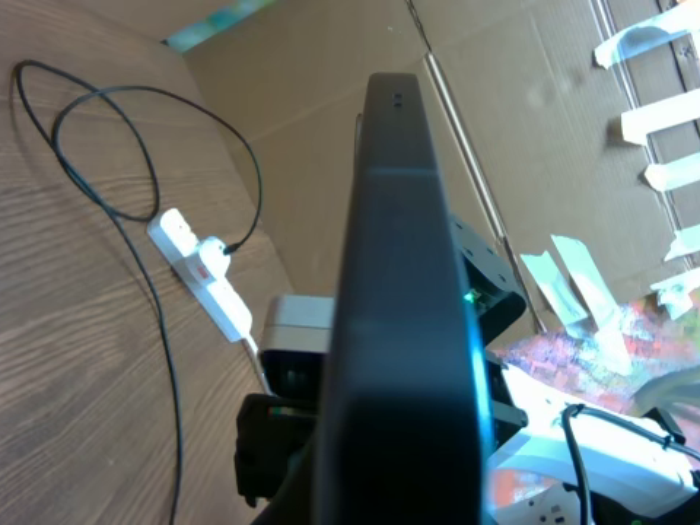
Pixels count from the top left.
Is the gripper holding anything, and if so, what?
Nothing that can be seen
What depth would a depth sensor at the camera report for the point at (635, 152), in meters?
0.872 metres
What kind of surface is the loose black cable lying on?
A brown wood-grain surface
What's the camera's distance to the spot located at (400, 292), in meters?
0.057 metres
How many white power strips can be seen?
One
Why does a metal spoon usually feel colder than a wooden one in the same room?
Metal conducts heat away from your hand faster than wood does.
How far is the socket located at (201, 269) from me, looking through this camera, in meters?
0.617 metres
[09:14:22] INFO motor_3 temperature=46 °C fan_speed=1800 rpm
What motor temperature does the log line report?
46 °C
